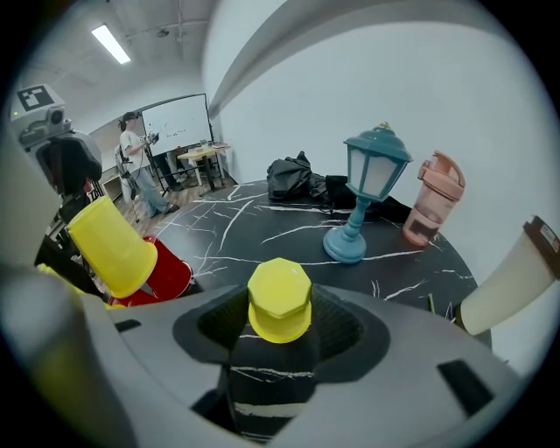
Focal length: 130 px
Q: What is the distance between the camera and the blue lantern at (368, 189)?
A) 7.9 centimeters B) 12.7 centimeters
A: B) 12.7 centimeters
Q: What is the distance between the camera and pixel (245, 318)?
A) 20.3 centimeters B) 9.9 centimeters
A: B) 9.9 centimeters
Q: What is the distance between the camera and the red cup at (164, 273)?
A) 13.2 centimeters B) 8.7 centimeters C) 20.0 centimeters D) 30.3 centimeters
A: A) 13.2 centimeters
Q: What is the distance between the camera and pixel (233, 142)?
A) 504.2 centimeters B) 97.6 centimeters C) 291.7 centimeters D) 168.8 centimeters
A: D) 168.8 centimeters
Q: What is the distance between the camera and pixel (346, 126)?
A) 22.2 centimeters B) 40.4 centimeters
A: B) 40.4 centimeters
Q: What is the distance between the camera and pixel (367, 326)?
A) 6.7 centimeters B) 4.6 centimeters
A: B) 4.6 centimeters
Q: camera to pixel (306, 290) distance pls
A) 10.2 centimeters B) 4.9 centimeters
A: A) 10.2 centimeters
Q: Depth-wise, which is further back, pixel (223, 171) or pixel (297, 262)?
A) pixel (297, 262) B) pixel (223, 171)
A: B) pixel (223, 171)
